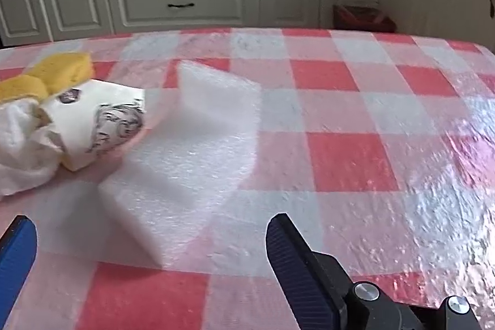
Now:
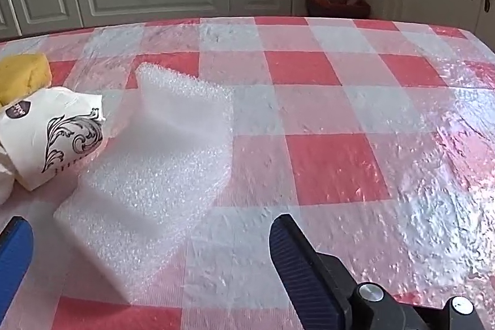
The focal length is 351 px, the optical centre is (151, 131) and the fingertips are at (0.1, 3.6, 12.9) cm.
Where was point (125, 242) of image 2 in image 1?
[162, 210]
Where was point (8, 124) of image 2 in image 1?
[60, 107]
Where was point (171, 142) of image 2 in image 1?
[206, 128]
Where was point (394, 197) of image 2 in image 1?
[402, 189]
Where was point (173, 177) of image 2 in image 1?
[207, 156]
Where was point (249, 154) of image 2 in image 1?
[272, 147]
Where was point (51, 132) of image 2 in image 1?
[99, 116]
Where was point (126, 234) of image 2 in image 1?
[163, 203]
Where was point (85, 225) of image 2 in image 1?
[127, 194]
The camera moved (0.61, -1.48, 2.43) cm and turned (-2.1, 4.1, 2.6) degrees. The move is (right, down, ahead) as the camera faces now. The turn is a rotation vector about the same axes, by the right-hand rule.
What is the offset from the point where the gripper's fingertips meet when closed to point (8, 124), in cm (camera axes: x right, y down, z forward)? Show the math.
Same point in image 1: (60, 107)
Lens distortion: small
With the camera's turn undone = (60, 107) rotated by (2.1, -4.1, -2.6) degrees = (31, 98)
Disparity in y = 98 - 124 = -26 px
Pixels from centre = 98 - 131 = -33 px
Depth = (focal length * move down - pixels from centre * move ahead) / disparity = (351 * (-1.48) - (-33) * 2.43) / (-26) = (-519.48 - (-80.19)) / (-26) = -439.29 / (-26) = 16.9 cm
Right of the camera: about -7.3 cm
Down from the camera: about -0.4 cm
Offset = (right, down, depth) - fingertips = (-7.3, -0.4, 16.9) - (0.1, 3.6, 12.9) = (-7.4, -4.0, 4.0) cm
Between the fingers? no
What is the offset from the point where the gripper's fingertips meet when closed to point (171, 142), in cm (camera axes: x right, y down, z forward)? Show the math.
Same point in image 1: (206, 128)
Lens distortion: small
With the camera's turn undone = (206, 128) rotated by (2.1, -4.1, -2.6) degrees = (180, 113)
Disparity in y = 113 - 142 = -29 px
Pixels from centre = 113 - 131 = -18 px
Depth = (focal length * move down - pixels from centre * move ahead) / disparity = (351 * (-1.48) - (-18) * 2.43) / (-29) = (-519.48 - (-43.74)) / (-29) = -475.74 / (-29) = 16.4 cm
Right of the camera = (x - centre x) * depth / focal length = (171 - 151) * 16.4 / 351 = 0.9 cm
Down from the camera = (y - centre y) * depth / focal length = (142 - 131) * 16.4 / 351 = 0.5 cm
Offset = (right, down, depth) - fingertips = (0.9, 0.5, 16.4) - (0.1, 3.6, 12.9) = (0.8, -3.1, 3.5) cm
Between the fingers? no
